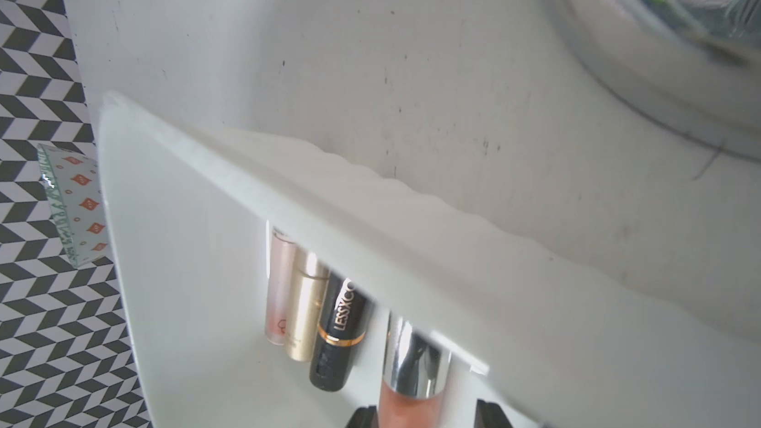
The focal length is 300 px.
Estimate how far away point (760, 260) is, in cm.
6.3
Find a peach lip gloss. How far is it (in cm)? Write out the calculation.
Position in the image: (403, 425)
Opposite edges: (379, 399), (442, 407)
Size in the image = √((442 - 379)² + (407 - 399)²) = 64 px
Actual size ≈ 2.3 cm
Distance = focal length × actual size / size in the image = 300 × 2.3 / 64 = 10.8 cm
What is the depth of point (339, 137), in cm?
12.7
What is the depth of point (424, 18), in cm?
9.7
